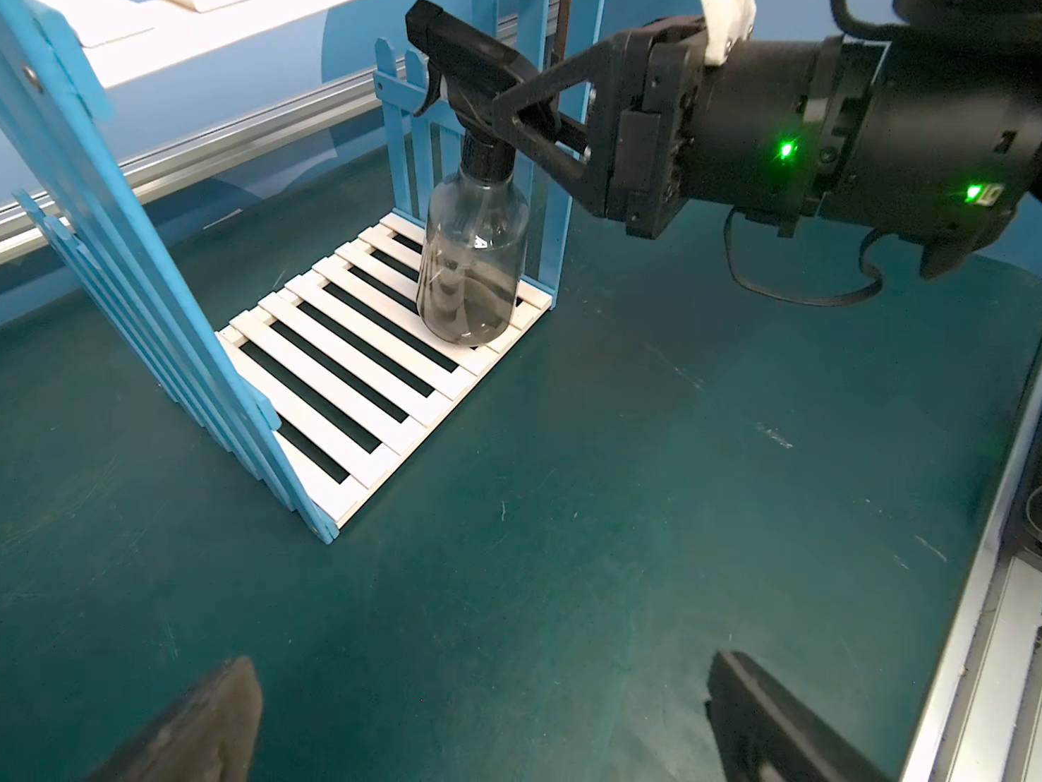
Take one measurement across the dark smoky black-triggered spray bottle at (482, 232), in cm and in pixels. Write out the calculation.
Real size ≈ 6.9 cm
Opposite edges: (426, 225), (525, 238)
Apparent size = sqrt((525 - 426)^2 + (238 - 225)^2) = 100 px
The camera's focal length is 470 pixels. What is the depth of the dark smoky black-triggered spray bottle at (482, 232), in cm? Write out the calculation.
Distance = focal length * real size / apparent size = 470 * 6.9 / 100 = 32.4 cm
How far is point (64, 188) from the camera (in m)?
0.163
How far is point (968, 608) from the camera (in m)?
0.297
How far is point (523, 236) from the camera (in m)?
0.335
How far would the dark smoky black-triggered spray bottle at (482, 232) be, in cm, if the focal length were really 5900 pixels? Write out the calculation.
Distance = focal length * real size / apparent size = 5900 * 6.9 / 100 = 407.1 cm
